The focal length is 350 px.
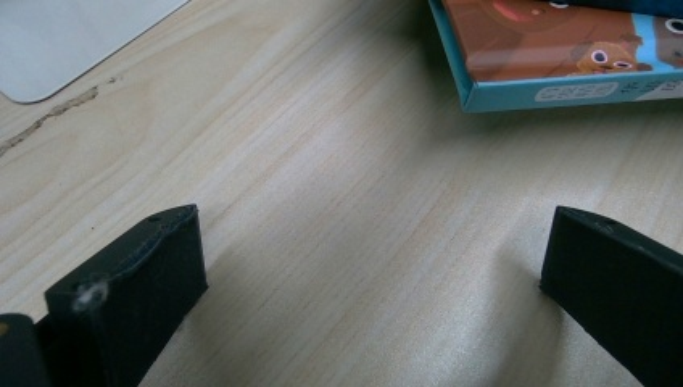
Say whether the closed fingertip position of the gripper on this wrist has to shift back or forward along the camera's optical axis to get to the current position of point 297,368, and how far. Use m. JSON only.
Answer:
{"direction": "back", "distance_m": 0.027}

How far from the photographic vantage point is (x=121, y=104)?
125 millimetres

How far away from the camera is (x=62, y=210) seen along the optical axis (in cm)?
10.6

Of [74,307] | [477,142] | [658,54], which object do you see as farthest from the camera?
[477,142]

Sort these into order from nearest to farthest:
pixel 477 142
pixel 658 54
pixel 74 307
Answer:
pixel 74 307, pixel 658 54, pixel 477 142

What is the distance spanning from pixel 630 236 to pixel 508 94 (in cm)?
4.0

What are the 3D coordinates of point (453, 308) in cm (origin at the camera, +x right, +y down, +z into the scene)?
(3.0, 3.1, 9.3)

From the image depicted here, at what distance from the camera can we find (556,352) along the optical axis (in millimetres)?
89

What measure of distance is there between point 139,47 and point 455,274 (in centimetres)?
14.4

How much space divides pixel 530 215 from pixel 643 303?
0.046 metres

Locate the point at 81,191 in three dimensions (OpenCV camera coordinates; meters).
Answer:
(-0.082, -0.001, 0.109)

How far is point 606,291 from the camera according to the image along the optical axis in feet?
0.225

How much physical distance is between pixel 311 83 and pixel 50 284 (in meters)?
0.101

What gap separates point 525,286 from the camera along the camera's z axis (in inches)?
3.78

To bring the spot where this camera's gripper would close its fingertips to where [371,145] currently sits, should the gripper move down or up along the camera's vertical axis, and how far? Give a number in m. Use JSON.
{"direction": "up", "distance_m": 0.023}

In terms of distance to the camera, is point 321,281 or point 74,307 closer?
point 74,307

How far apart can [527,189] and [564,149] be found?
0.022 m

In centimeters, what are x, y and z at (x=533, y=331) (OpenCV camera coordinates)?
(5.0, 3.6, 9.1)

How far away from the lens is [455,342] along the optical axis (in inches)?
3.53

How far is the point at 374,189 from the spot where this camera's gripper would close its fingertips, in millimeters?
10

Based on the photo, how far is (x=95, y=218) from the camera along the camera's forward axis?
105 mm

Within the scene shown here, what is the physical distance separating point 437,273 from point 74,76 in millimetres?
147

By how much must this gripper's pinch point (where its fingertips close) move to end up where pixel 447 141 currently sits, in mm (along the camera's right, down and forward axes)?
(26, -25, 4)

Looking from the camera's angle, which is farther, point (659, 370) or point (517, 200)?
point (517, 200)

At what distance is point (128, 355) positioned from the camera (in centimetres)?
5.7

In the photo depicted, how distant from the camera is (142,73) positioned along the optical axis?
0.431 feet
